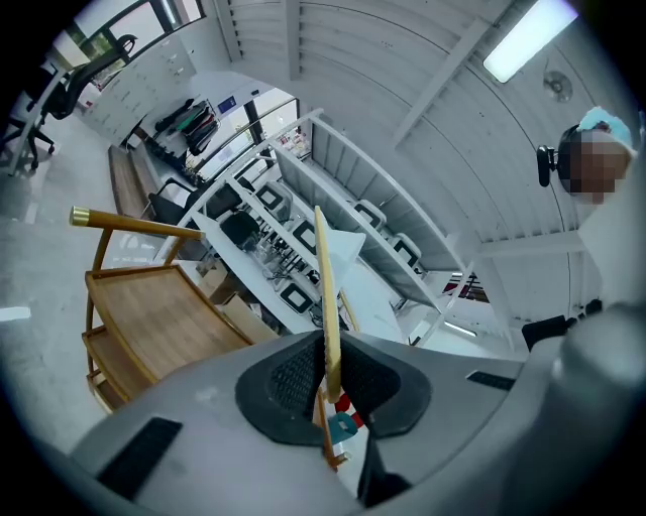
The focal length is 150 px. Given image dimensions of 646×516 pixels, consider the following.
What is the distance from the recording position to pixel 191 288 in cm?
36.9

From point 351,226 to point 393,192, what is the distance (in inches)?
17.38

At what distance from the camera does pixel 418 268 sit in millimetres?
1659

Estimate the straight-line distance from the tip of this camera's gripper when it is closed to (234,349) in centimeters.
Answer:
39.4

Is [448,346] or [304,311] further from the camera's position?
[448,346]

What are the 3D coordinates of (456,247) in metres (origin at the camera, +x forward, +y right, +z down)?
(1.569, 1.619, -0.129)

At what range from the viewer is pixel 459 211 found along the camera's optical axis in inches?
65.36

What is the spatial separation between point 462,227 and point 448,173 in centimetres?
75.0

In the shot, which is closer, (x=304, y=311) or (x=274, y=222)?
(x=274, y=222)

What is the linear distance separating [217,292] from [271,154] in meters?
6.259

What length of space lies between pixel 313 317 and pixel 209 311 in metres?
1.029

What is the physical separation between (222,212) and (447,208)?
8.621ft

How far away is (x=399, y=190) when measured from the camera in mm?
1036

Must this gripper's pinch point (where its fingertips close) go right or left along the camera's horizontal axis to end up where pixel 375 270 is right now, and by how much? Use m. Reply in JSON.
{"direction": "right", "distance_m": 0.519}

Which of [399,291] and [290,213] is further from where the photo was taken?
[399,291]

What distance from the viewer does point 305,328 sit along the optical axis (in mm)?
1043

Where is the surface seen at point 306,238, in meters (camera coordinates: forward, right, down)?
(1.042, -0.141, -0.134)

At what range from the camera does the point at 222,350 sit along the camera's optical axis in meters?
0.303

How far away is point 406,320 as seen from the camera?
4.687 ft

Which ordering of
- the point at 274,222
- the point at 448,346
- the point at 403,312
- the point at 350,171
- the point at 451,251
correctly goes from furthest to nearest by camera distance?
the point at 448,346
the point at 403,312
the point at 350,171
the point at 451,251
the point at 274,222

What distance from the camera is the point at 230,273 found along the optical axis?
0.951 meters

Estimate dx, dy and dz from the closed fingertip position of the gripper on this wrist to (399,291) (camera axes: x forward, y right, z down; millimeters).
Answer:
(1470, 793, 325)

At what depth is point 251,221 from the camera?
47.13 inches

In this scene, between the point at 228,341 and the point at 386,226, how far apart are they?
1671mm

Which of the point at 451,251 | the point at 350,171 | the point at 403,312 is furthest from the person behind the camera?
the point at 403,312

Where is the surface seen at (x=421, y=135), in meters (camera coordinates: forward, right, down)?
(1.325, 1.101, -1.429)

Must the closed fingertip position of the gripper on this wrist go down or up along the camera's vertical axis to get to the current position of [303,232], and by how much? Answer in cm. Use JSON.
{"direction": "up", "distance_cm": 23.0}
